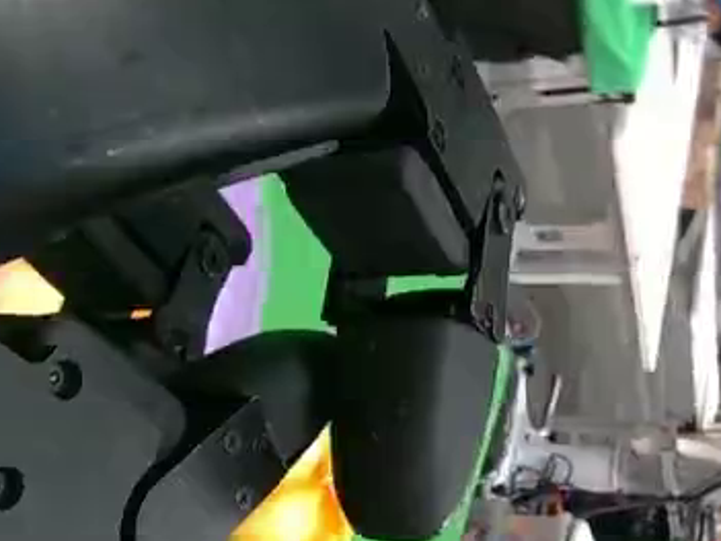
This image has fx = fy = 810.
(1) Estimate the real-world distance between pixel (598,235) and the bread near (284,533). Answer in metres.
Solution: Approximately 1.19 m.
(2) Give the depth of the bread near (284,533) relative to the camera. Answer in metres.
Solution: About 0.44 m.
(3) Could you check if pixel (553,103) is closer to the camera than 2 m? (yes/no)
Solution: Yes.
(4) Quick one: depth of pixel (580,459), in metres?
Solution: Somewhere near 2.88 m.
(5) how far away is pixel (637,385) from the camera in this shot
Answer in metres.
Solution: Looks like 2.72 m.
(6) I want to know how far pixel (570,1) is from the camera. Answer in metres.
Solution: Around 1.06 m.
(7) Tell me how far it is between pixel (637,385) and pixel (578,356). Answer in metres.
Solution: 0.22 m
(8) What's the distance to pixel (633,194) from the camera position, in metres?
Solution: 1.34 m, roughly.
